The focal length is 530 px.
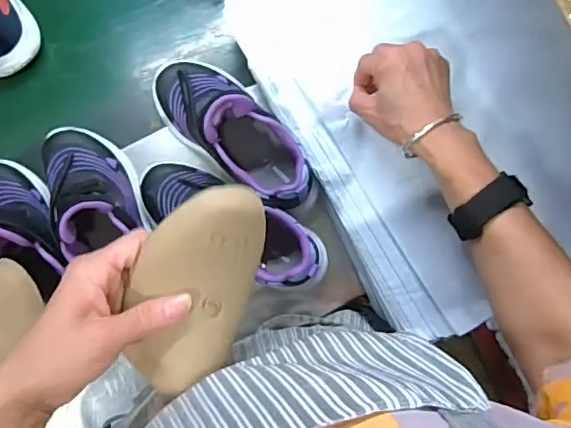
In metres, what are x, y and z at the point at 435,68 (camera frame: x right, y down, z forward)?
(0.128, -0.124, 0.451)

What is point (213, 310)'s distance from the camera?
35.6 cm

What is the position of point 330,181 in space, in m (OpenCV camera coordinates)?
(0.045, -0.033, 0.534)

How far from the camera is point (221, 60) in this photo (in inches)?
24.50

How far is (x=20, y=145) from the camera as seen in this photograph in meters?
0.603

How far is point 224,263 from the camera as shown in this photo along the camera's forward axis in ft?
1.149

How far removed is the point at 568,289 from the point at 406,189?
0.182 meters

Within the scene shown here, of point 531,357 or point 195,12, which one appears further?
point 195,12

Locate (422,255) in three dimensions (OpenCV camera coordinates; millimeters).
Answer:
(133, 40, 513)

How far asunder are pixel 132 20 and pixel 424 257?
0.431 meters

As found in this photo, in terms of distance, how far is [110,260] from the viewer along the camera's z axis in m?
0.334

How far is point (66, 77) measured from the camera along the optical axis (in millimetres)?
617

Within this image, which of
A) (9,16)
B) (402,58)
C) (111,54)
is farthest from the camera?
(111,54)

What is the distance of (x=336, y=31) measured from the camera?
0.567m

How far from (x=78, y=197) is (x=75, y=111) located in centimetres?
14.3

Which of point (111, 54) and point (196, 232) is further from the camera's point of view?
point (111, 54)

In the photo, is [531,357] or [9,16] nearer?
[531,357]

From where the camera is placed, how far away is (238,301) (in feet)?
1.191

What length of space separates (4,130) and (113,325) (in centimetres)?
39.3

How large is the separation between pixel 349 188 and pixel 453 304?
0.489 feet

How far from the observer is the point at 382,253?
0.526 m

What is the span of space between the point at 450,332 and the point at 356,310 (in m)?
0.106

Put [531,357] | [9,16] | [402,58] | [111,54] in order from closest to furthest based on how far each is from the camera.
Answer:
[531,357] < [402,58] < [9,16] < [111,54]
